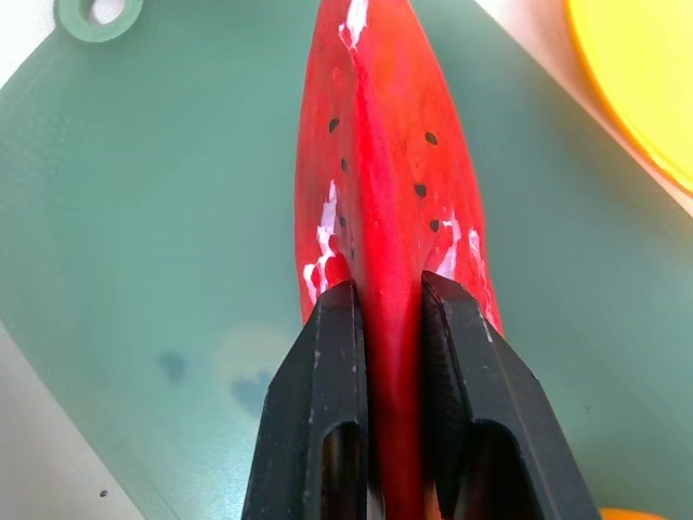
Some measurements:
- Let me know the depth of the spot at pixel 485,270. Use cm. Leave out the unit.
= 14.1
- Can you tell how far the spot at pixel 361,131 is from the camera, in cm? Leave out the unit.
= 7.7
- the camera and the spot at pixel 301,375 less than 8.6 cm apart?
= Yes.
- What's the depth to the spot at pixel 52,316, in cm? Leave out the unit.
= 16.7
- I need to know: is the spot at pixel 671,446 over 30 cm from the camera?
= No.
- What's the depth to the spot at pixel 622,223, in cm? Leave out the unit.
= 15.9
